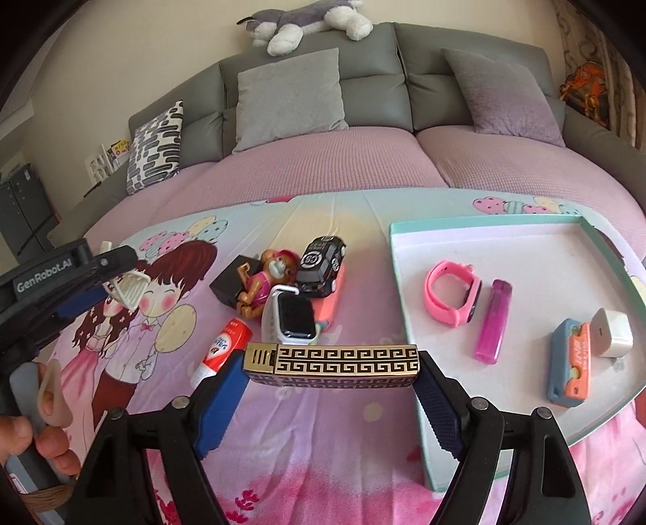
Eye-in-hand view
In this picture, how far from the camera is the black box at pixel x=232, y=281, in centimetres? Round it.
23 centimetres
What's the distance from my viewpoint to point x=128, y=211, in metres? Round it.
0.73 metres
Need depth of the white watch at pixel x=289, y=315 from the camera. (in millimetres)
177 millimetres
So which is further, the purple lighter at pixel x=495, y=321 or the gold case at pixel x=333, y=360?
The purple lighter
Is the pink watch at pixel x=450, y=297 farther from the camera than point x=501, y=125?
No
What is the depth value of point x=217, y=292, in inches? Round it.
9 inches
